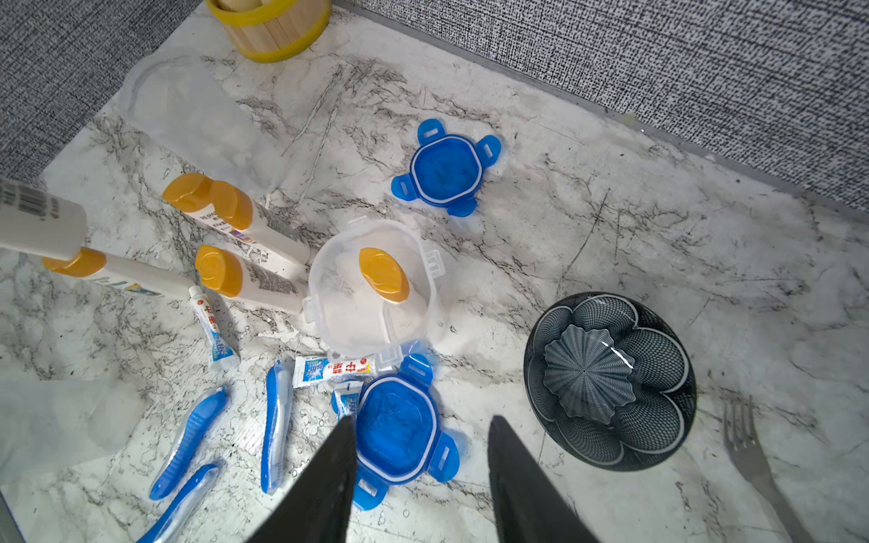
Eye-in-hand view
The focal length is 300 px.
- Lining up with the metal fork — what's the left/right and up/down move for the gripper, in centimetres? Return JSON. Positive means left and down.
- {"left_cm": -25.8, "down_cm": 14.1}
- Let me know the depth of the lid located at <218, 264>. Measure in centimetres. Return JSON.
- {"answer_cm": 23.0}
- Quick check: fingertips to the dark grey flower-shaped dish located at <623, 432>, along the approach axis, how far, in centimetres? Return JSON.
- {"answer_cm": 9.3}
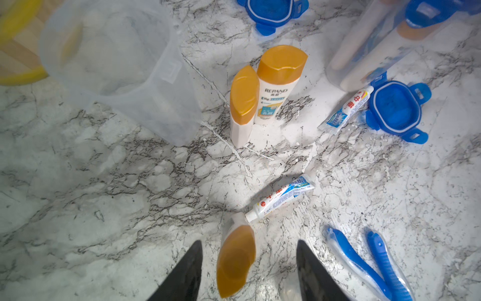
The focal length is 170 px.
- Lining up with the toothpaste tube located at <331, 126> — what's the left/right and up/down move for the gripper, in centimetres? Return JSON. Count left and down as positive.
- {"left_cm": -12.6, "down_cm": -1.0}
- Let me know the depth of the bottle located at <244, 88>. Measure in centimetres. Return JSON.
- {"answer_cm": 13.0}
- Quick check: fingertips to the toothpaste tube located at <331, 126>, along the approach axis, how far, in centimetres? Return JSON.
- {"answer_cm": 17.5}
